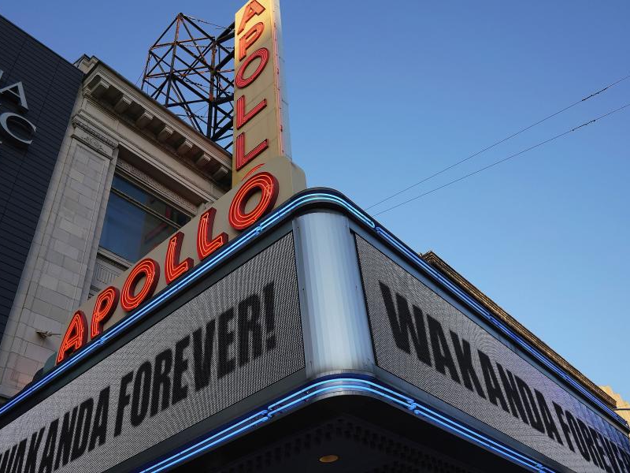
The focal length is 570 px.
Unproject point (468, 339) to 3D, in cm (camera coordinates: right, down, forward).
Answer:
(219, 146, 806)

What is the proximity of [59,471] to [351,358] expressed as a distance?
527cm

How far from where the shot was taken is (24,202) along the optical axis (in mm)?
13646

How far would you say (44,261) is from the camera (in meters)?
13.4

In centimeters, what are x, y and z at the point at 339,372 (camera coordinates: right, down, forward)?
(22, 125, 521)

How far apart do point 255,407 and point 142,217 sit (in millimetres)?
12753

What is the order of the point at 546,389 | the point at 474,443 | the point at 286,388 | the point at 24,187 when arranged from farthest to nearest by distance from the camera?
1. the point at 24,187
2. the point at 546,389
3. the point at 474,443
4. the point at 286,388

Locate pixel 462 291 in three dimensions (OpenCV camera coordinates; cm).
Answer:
(219, 81, 842)

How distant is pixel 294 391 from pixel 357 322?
36.3 inches

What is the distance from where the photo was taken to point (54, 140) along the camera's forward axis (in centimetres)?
1519

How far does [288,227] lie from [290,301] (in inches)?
39.8

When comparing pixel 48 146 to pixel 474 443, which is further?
pixel 48 146

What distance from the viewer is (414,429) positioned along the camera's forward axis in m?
5.91

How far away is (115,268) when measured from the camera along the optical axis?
605 inches

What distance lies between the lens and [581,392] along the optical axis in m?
11.0

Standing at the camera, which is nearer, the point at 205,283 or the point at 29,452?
the point at 205,283

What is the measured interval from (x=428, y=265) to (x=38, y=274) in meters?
9.53

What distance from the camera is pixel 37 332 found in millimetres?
12424

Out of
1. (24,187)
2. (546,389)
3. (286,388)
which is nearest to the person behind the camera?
(286,388)

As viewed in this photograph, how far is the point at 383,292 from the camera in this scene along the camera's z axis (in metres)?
6.51

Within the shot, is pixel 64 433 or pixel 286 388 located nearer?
pixel 286 388

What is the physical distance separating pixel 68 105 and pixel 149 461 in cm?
1252

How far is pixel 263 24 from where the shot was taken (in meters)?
14.3
